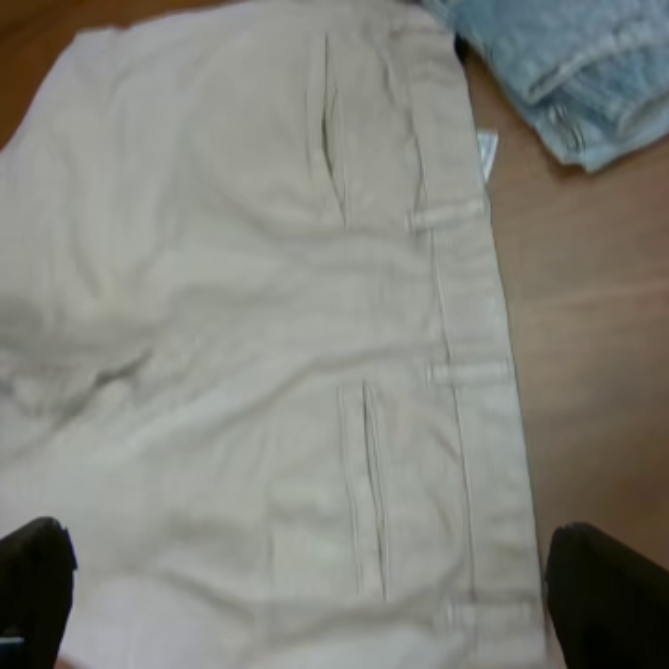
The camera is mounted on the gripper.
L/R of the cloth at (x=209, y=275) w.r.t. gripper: Left
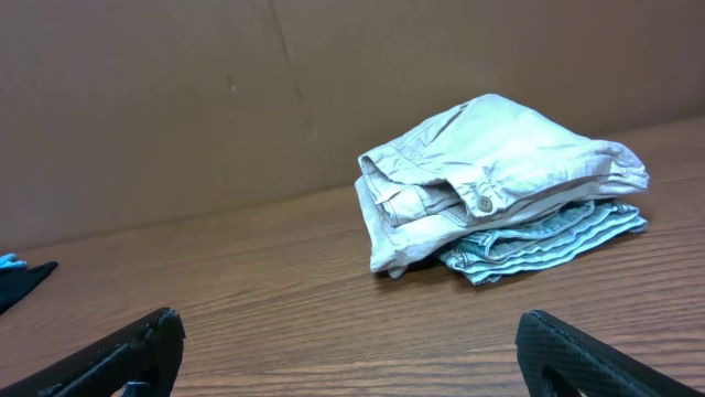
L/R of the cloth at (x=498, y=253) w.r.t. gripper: Right
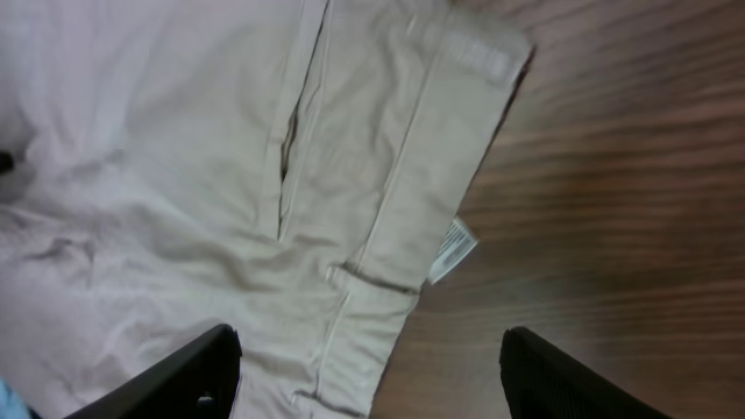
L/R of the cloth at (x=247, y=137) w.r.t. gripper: Left
